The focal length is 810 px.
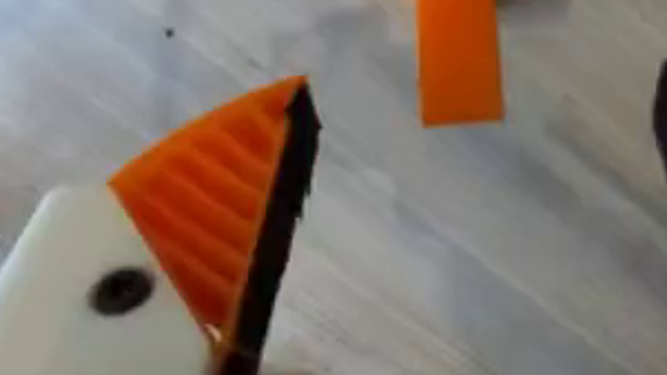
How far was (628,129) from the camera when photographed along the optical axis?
0.279 meters

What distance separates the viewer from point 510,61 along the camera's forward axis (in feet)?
0.898

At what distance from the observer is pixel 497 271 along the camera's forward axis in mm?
309

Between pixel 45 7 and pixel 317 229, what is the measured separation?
12.1cm

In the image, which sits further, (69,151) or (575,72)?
(69,151)

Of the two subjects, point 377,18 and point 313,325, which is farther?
point 313,325

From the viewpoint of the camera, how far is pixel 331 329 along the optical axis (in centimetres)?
32.9

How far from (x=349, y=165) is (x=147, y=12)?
8.7 cm

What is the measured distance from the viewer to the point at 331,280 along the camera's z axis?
12.57 inches

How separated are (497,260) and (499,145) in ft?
0.155

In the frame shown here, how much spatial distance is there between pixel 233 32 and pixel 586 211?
142 mm

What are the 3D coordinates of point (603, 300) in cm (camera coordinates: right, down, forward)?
(10.4, 4.4, 30.9)

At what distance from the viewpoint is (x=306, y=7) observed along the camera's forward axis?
0.904ft

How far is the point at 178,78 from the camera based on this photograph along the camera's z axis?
0.293 metres

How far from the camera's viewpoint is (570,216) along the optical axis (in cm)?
29.6

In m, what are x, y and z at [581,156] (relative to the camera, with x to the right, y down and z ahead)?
(0.089, -0.011, 0.285)

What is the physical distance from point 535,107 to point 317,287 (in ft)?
0.356

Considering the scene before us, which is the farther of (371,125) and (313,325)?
(313,325)

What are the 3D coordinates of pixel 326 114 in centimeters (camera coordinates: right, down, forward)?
(-0.2, -2.6, 29.2)

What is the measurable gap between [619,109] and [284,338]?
15.7 cm

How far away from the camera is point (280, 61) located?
28.4 centimetres
